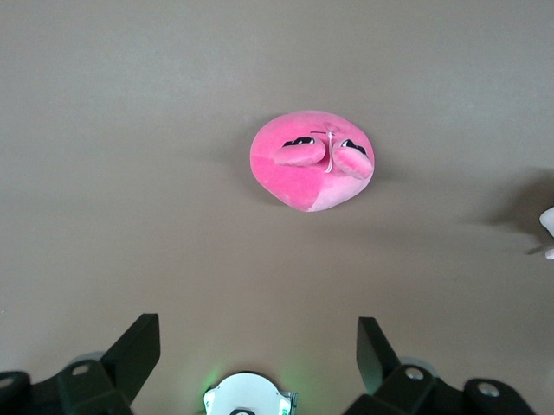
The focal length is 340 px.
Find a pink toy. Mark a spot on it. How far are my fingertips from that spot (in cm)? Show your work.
Where the fingertips would meet: pixel (258, 337), depth ≈ 16.4 cm
Pink toy: pixel (312, 159), depth ≈ 39.0 cm
Forward = object depth − fingertip depth = 39.0 − 16.4 = 22.6 cm
Right of the fingertips ≈ 4.9 cm
Down from the fingertips ≈ -12.2 cm
Distance = √(forward² + right² + down²) = √(22.6² + 4.9² + (-12.2)²) = 26.1 cm
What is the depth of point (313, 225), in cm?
60.4
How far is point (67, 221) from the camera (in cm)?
62.7
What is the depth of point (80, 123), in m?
0.578
